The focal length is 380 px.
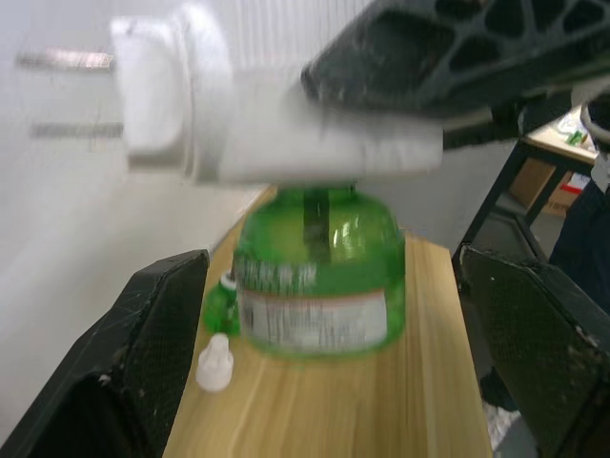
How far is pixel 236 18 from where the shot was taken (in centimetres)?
7.2

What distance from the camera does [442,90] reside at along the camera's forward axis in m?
0.07

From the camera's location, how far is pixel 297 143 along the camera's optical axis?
0.242ft

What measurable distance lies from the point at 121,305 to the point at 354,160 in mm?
52

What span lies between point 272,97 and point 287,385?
25.4 cm

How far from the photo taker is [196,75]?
0.07m

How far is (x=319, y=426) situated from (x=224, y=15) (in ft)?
0.86

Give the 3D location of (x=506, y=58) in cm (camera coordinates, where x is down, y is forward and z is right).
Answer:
(-2.9, 6.4, 3.5)

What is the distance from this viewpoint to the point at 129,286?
0.07 m

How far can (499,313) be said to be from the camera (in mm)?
83

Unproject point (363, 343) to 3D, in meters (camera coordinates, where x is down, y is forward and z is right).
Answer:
(0.029, 0.095, 0.015)

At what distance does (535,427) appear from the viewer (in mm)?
69

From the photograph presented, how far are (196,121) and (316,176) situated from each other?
0.084ft

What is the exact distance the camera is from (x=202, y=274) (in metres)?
0.10

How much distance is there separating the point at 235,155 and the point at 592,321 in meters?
0.07

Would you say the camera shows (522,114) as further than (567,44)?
Yes

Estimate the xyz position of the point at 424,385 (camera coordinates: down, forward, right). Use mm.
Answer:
(128, 303, 96)

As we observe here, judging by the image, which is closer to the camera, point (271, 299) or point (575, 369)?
point (575, 369)

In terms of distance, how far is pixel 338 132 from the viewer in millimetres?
75

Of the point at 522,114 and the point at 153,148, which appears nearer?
the point at 153,148
